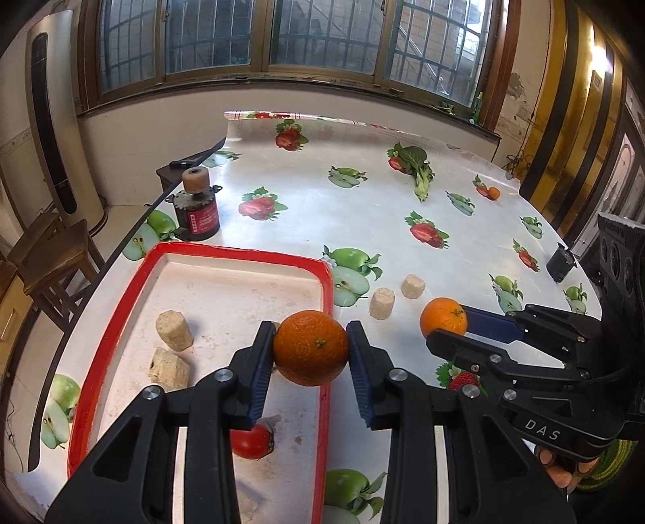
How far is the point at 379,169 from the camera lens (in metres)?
0.515

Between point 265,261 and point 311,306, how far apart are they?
70 millimetres

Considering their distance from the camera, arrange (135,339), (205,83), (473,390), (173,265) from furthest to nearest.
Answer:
1. (205,83)
2. (173,265)
3. (135,339)
4. (473,390)

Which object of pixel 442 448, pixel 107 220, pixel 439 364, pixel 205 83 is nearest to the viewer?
pixel 442 448

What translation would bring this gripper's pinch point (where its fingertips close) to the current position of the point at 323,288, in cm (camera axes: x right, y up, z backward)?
(1.5, 0.9, -13.0)

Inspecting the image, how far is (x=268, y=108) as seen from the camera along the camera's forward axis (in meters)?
1.103

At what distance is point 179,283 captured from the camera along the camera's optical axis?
253 millimetres

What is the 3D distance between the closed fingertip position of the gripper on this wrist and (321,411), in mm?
87

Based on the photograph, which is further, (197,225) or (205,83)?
(205,83)

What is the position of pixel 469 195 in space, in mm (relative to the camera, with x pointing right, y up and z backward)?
(398, 171, -509)

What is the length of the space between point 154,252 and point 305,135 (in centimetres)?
43.0

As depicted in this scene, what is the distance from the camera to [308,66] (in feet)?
3.328

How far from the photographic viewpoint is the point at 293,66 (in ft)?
3.332

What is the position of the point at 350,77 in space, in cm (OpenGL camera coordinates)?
(21.4, 99.2, -103.8)

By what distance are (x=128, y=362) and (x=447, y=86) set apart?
1.767 metres

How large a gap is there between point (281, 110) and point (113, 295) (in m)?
1.228

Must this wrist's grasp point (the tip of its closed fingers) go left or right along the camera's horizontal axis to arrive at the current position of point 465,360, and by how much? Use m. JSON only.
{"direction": "right", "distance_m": 0.090}

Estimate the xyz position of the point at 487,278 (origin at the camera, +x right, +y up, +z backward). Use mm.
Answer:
(277, -22, -315)

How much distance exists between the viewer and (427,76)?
1028mm

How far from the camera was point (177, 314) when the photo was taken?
19.1cm

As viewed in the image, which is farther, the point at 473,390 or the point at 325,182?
the point at 325,182

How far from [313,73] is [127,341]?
1398 mm

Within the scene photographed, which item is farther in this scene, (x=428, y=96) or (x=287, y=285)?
(x=428, y=96)

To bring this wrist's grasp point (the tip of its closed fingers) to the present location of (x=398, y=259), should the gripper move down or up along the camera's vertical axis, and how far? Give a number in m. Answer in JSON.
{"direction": "up", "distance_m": 0.042}

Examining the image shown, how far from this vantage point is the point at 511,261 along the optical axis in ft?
1.163

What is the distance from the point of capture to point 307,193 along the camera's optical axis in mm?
411

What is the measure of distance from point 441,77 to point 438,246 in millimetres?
1402
